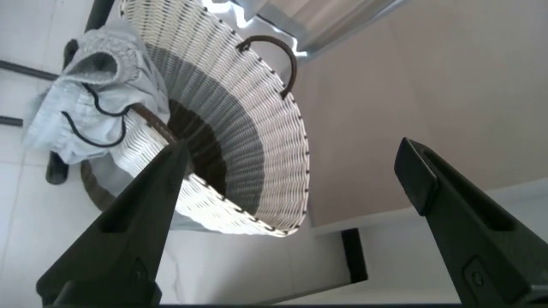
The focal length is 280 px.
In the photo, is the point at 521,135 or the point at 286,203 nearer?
the point at 286,203

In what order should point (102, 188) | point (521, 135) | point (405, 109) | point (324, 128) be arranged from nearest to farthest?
point (102, 188), point (521, 135), point (405, 109), point (324, 128)

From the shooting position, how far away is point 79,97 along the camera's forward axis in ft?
1.090

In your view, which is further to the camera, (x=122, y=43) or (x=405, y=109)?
(x=405, y=109)

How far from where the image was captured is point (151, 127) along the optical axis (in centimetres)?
35.6

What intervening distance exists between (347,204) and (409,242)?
282 millimetres

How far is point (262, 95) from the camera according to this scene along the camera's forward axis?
2.112ft

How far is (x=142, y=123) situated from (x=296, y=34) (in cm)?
140.7

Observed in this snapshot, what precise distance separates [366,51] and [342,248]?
0.878m

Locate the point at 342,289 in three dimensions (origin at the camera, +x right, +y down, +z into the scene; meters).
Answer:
(0.286, 0.550, 1.121)

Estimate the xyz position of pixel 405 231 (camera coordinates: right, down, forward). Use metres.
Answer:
(0.535, 0.309, 1.104)

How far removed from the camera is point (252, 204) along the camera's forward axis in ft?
2.229

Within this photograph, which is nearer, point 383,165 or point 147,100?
point 147,100

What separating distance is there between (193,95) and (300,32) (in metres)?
1.047

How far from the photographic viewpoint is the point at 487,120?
2.758 feet

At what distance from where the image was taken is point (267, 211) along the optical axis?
625mm

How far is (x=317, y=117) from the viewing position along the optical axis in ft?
4.157

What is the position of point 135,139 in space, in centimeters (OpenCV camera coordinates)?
(-19.2, -2.1, 39.1)

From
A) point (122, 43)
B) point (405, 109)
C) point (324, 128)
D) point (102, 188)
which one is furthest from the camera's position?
point (324, 128)

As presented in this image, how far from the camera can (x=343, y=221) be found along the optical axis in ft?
3.664

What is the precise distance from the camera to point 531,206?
0.776m

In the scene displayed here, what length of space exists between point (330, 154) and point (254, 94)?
2.079ft

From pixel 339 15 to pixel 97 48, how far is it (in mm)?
1352
